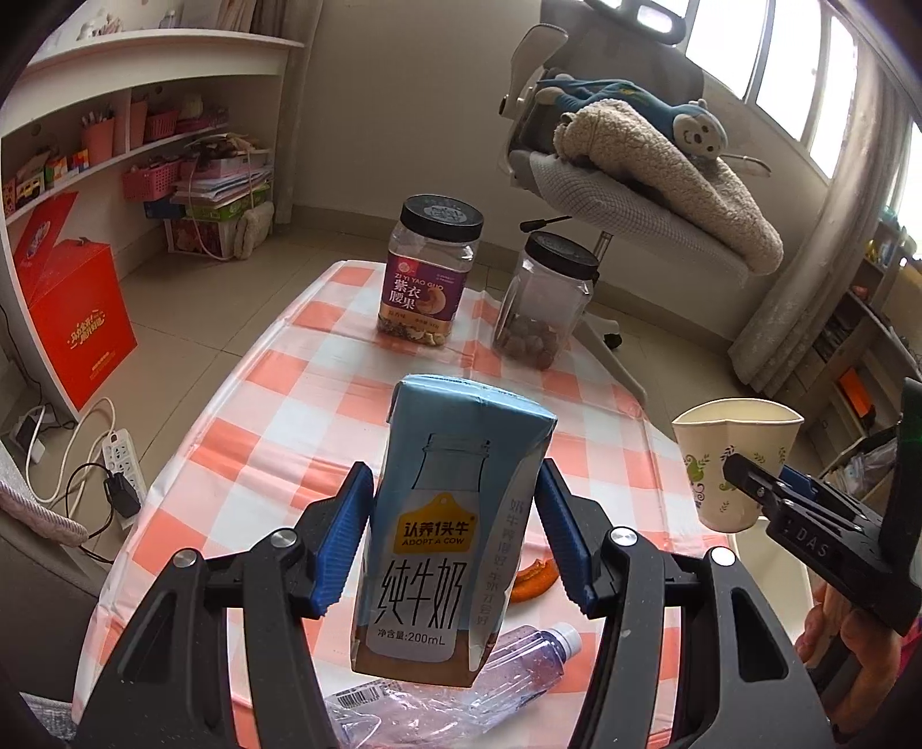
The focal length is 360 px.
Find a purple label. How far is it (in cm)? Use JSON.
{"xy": [427, 290], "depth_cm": 39.2}
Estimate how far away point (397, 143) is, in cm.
99.7
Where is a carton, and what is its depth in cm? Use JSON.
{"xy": [465, 446], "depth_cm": 9.7}
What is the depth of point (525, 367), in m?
0.461
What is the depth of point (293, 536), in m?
0.072
